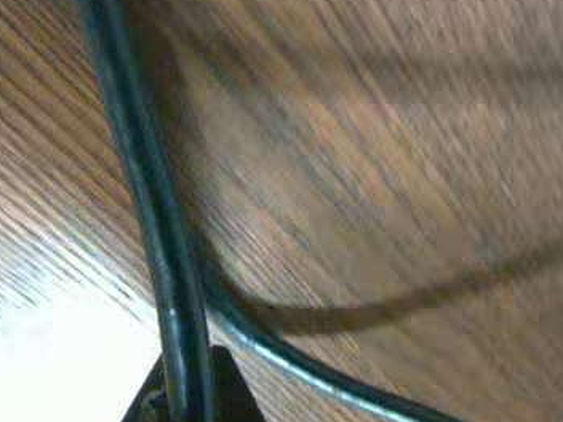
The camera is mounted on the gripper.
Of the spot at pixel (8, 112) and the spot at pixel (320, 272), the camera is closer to the spot at pixel (8, 112).
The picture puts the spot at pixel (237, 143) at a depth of 9 centimeters.
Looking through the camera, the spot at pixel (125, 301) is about 10 centimeters away.
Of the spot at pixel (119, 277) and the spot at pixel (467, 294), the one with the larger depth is the spot at pixel (467, 294).
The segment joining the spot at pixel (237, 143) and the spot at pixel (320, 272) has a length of 4 centimeters.
